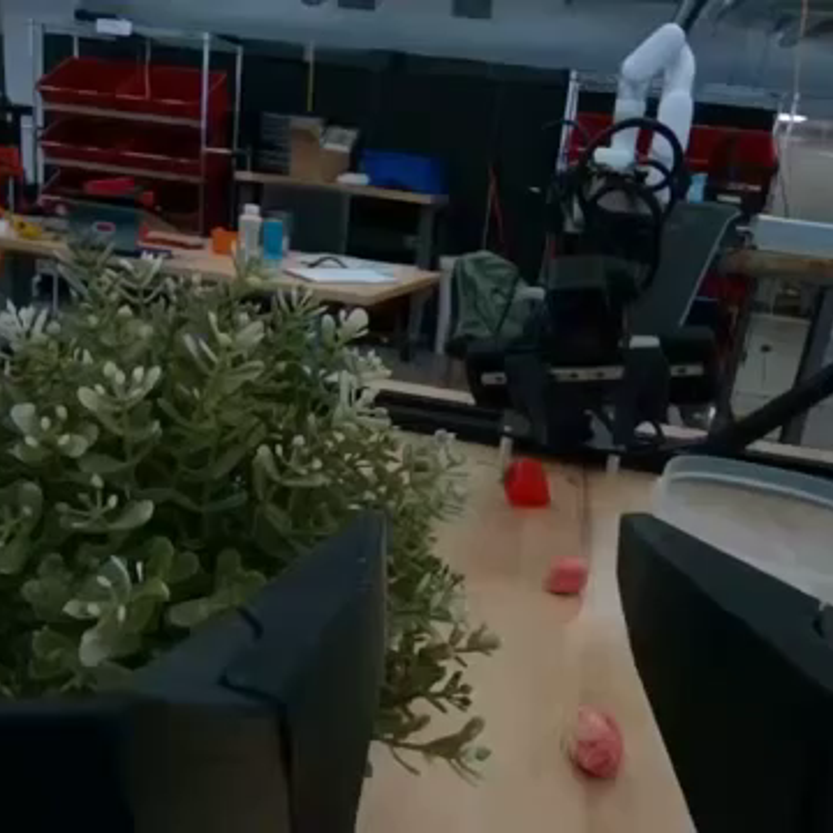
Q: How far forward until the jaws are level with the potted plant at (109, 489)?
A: 6.6 centimetres
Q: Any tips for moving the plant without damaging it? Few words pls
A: Grip low, avoid crushing the leaves.
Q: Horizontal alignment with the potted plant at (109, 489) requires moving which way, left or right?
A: Left
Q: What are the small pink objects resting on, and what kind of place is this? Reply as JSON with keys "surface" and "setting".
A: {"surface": "light wooden tabletop", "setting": "robotics lab or workshop"}
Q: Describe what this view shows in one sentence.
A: A dark two-jawed gripper is over a wooden table with a bushy green plant on the left, a few small red and pink objects, and a clear plastic container on the right, with a white robot arm and shelves of red bins behind.
